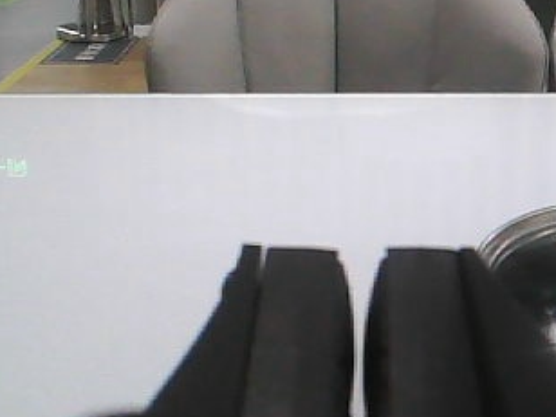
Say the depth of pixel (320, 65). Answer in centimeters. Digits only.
116
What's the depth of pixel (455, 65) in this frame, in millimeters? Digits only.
1096
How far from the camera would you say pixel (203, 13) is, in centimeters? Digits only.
107
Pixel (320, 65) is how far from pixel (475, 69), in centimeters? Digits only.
21
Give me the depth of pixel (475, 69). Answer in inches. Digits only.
42
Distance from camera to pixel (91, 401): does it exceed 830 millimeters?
no
